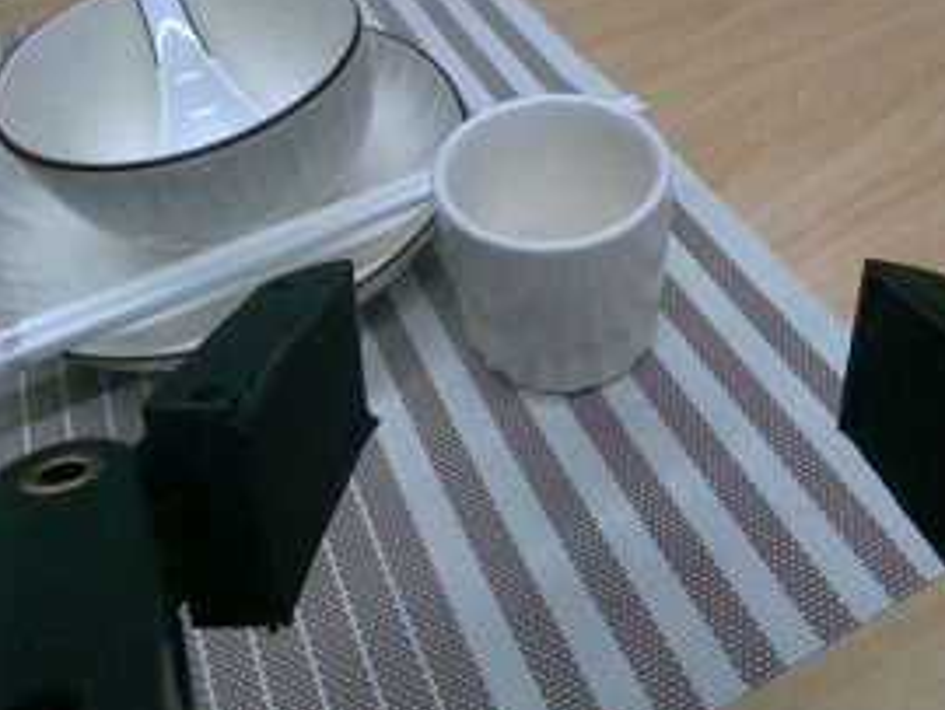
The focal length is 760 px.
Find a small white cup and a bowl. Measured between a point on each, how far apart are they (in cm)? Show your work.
Small white cup: pixel (551, 187), depth ≈ 23.7 cm
Bowl: pixel (71, 96), depth ≈ 26.0 cm
Gap across the image ≈ 16.9 cm
Depth gap = 26.0 - 23.7 = 2.3 cm
Straight-line distance = √(gap across the image² + depth gap²) = √(16.9² + 2.3²) = 17.1 cm
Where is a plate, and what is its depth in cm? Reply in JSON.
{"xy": [33, 260], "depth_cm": 27.2}
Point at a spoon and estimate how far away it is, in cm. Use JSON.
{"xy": [208, 110], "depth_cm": 26.9}
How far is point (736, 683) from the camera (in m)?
0.186
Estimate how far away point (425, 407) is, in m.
0.241
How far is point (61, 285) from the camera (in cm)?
27.0
